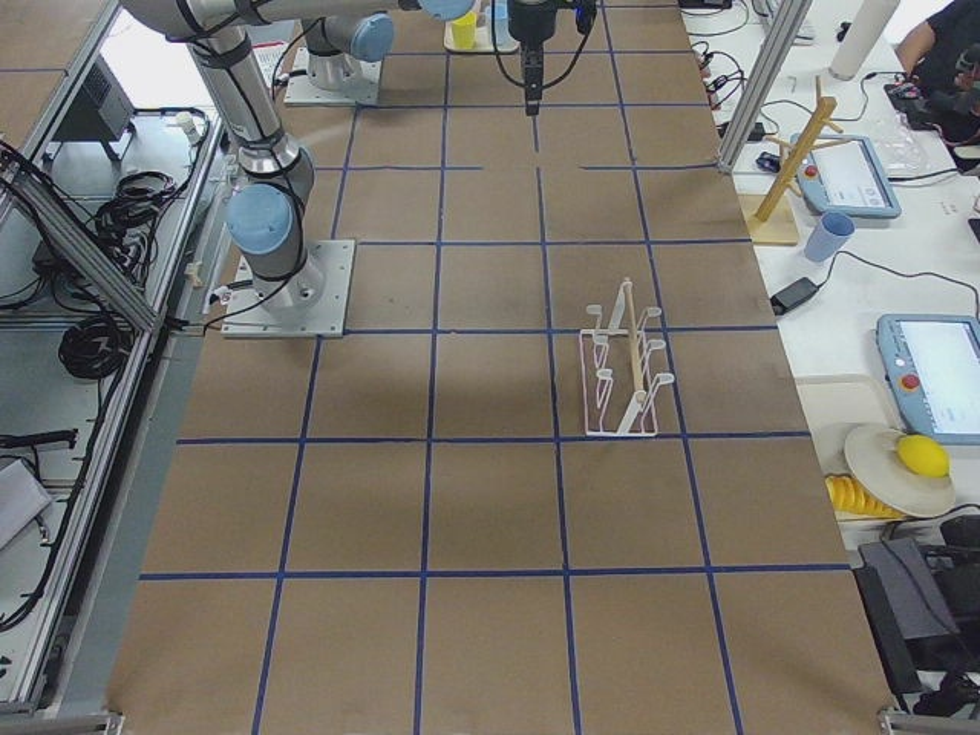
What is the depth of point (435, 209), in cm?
135.1
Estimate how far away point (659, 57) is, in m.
1.642
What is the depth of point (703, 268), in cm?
125.8
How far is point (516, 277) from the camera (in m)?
1.253
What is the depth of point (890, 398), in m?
1.175
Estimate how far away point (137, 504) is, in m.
1.817
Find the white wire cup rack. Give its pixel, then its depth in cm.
(622, 394), 110.5 cm
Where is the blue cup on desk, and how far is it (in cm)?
(833, 230), 130.4 cm
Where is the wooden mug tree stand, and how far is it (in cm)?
(777, 221), 140.9 cm
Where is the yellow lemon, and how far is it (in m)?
(919, 454), 1.044 m
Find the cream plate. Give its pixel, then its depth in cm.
(873, 464), 107.4 cm
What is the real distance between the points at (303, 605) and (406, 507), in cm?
22.5
